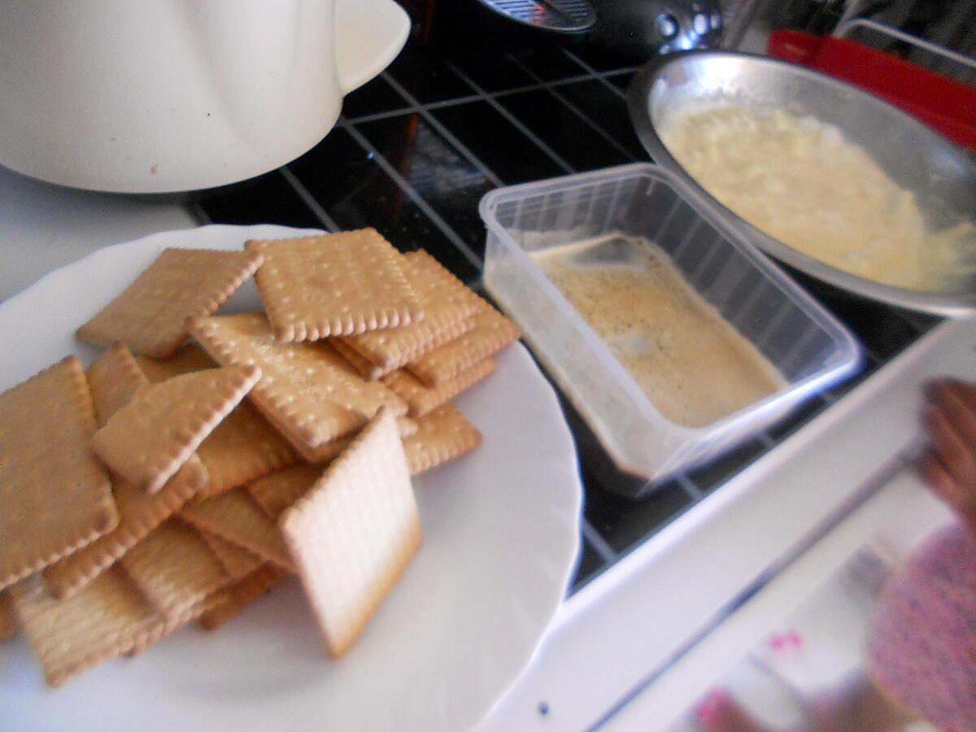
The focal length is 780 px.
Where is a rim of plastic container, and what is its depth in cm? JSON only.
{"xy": [738, 242], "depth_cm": 32.7}
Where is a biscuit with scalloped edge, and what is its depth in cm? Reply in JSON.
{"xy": [355, 533], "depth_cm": 21.0}
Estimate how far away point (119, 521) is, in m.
0.210
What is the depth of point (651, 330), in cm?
32.1
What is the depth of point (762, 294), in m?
0.325
